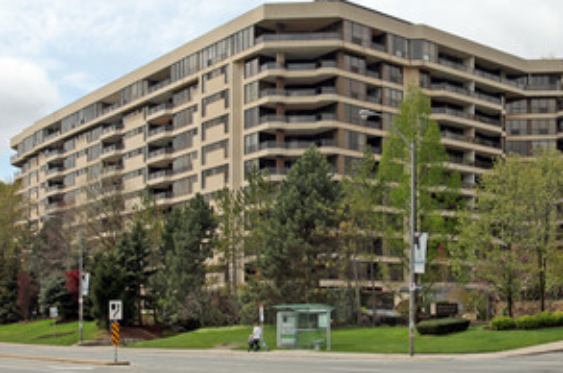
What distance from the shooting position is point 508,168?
164 ft

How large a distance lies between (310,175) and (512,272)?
17601 mm

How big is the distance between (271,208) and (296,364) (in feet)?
87.8

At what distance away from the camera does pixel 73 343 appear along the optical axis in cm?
6850

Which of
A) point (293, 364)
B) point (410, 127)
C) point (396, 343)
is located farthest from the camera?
point (410, 127)

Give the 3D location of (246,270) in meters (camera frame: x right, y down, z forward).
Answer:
(-2.73, 6.83, 72.00)

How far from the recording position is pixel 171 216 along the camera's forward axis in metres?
75.5

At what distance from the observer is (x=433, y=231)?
57.8 meters

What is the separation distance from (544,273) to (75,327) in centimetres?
4616

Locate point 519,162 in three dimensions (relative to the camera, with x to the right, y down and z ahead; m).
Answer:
(14.70, -1.46, 52.02)

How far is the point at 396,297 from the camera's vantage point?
7287cm

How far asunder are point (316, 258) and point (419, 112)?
12434 mm

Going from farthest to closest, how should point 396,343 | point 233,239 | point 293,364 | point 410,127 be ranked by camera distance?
point 233,239, point 410,127, point 396,343, point 293,364

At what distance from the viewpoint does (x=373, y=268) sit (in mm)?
68422

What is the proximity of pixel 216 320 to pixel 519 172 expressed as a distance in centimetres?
2854

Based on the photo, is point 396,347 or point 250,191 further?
point 250,191

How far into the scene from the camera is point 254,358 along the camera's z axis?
41.5m

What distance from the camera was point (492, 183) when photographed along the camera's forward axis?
50802mm

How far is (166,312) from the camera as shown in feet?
235

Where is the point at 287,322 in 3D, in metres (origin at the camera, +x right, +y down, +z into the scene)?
(0.38, 7.32, 47.35)

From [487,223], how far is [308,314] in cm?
1161

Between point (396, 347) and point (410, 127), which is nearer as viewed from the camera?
point (396, 347)

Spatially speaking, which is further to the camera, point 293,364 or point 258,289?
point 258,289
